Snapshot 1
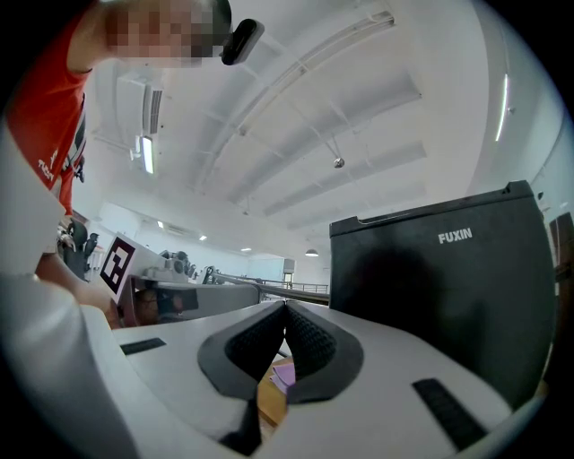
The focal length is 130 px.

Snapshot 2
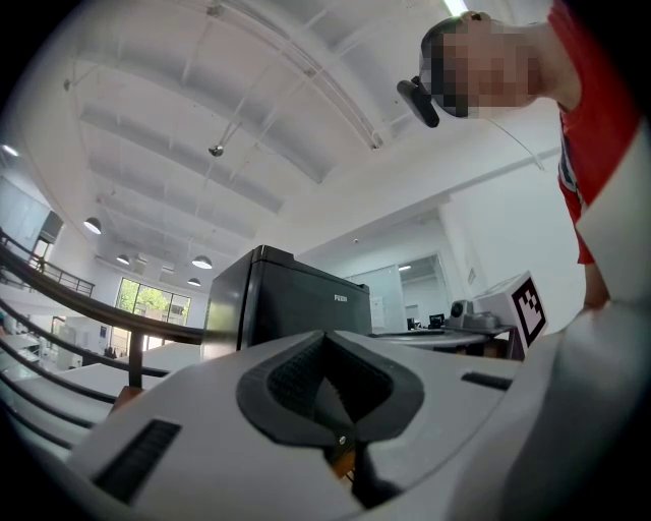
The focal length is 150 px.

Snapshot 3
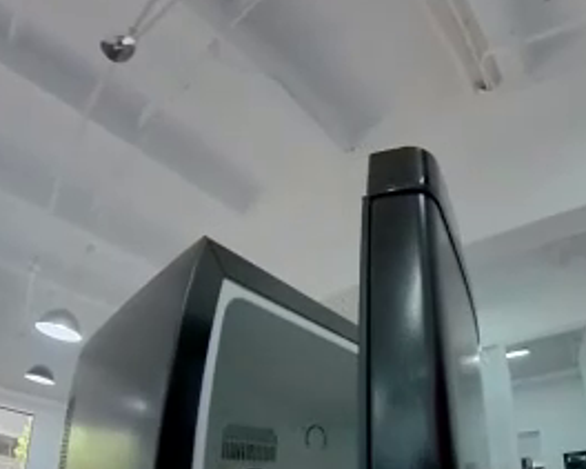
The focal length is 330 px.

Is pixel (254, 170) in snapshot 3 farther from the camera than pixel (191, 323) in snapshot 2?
No
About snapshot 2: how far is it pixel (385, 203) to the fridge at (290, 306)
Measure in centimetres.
176
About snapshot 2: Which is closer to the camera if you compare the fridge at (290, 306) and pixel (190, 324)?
fridge at (290, 306)
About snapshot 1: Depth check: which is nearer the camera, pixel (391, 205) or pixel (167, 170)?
pixel (167, 170)
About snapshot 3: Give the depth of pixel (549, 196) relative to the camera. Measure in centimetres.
138
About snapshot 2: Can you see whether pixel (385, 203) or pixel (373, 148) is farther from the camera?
pixel (373, 148)
